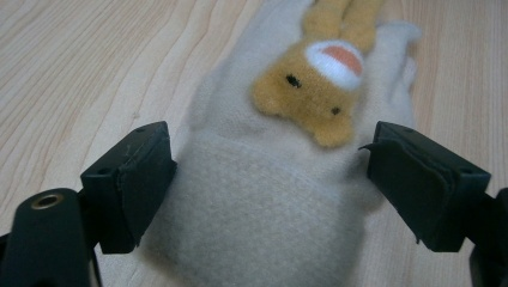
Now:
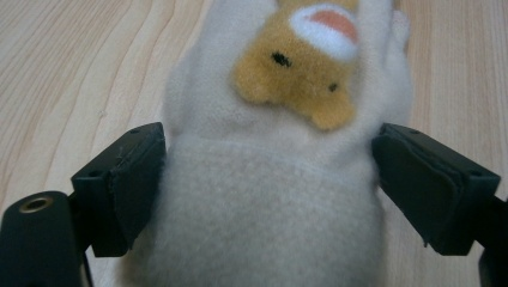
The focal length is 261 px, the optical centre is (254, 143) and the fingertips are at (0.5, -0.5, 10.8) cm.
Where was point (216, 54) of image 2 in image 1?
[242, 68]
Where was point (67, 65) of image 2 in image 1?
[108, 67]
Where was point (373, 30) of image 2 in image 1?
[383, 68]
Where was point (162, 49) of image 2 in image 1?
[194, 62]
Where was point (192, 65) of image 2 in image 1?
[221, 74]
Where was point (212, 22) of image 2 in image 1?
[245, 41]
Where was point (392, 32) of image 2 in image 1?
[401, 74]
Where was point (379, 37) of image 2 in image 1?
[388, 74]
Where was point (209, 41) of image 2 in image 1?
[238, 57]
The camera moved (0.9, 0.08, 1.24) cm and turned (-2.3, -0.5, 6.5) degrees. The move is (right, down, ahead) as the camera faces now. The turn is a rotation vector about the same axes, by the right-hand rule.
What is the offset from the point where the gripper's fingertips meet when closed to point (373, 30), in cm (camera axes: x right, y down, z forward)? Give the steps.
Same point in image 1: (383, 68)
Lens distortion: small
Without the rotation = (383, 68) rotated by (2.3, 0.5, -6.5) degrees = (378, 42)
Disparity in y = 42 - 30 = 12 px
Pixels from centre = 42 - 143 = -101 px
Depth = (focal length · move down - pixels from centre · move ahead) / disparity = (261 · 0.08 - (-101) · 1.24) / 12 = (20.88 - (-125.24)) / 12 = 146.12 / 12 = 12.2 cm
Right of the camera = (x - centre x) · depth / focal length = (373 - 254) · 12.2 / 261 = 5.6 cm
Down from the camera = (y - centre y) · depth / focal length = (30 - 143) · 12.2 / 261 = -5.3 cm
From the fingertips = (right, down, depth) - fingertips = (5.6, -5.3, 12.2) - (0.5, -0.5, 10.8) = (5.1, -4.8, 1.4) cm
If I closed now, would that point be between the fingertips? no
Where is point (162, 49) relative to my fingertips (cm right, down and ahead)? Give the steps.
Same point in image 1: (194, 62)
Lens distortion: small
Without the rotation = (194, 62) rotated by (2.3, 0.5, -6.5) degrees = (186, 58)
Disparity in x = 186 - 162 = 24 px
Pixels from centre = 186 - 254 = -68 px
Depth = (focal length · move right - pixels from centre · move ahead) / disparity = (261 · 0.9 - (-68) · 1.24) / 24 = (234.9 - (-84.32)) / 24 = 319.22 / 24 = 13.3 cm
Right of the camera = (x - centre x) · depth / focal length = (162 - 254) · 13.3 / 261 = -4.7 cm
Down from the camera = (y - centre y) · depth / focal length = (49 - 143) · 13.3 / 261 = -4.8 cm
From the fingertips = (right, down, depth) - fingertips = (-4.7, -4.8, 13.3) - (0.5, -0.5, 10.8) = (-5.2, -4.3, 2.5) cm
If I closed now, would that point be between the fingertips? no
